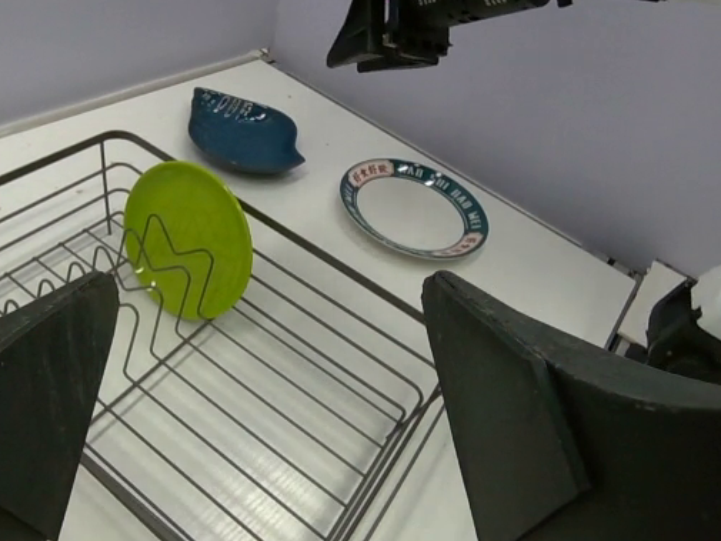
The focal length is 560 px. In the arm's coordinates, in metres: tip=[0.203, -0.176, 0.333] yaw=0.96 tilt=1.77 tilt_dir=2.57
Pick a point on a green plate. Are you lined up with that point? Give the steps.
Green plate: pixel (189, 240)
Where the gripper would land, going straight down: below the picture
Error right in the picture ≈ -0.040 m
Error up in the picture ≈ 0.277 m
Picture right, in the arm's axes = (cos(yaw), sin(yaw)) = (cos(0.96), sin(0.96)) = (0.574, 0.819)
Picture up, in the arm's axes = (-sin(yaw), cos(yaw)) = (-0.819, 0.574)
Move = error right × picture right + error up × picture up = -0.040 × (0.574, 0.819) + 0.277 × (-0.819, 0.574) = (-0.250, 0.126) m
Goal = tip + move = (0.203, -0.176) + (-0.250, 0.126) = (-0.047, -0.050) m
Distance to move = √((-0.250)² + 0.126²) = 0.280 m
Lined up (within 0.02 m)? 0.280 ≥ 0.02, so no
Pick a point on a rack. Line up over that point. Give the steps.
Rack: pixel (260, 396)
Where the gripper would land, going straight down: below the picture
Error right in the picture ≈ 0.041 m
Error up in the picture ≈ 0.169 m
Picture right, in the arm's axes = (cos(yaw), sin(yaw)) = (cos(0.96), sin(0.96)) = (0.574, 0.819)
Picture up, in the arm's axes = (-sin(yaw), cos(yaw)) = (-0.819, 0.574)
Move = error right × picture right + error up × picture up = 0.041 × (0.574, 0.819) + 0.169 × (-0.819, 0.574) = (-0.115, 0.131) m
Goal = tip + move = (0.203, -0.176) + (-0.115, 0.131) = (0.088, -0.045) m
Distance to move = √((-0.115)² + 0.131²) = 0.174 m
Lined up before the move (within 0.02 m)? 0.174 ≥ 0.02, so no
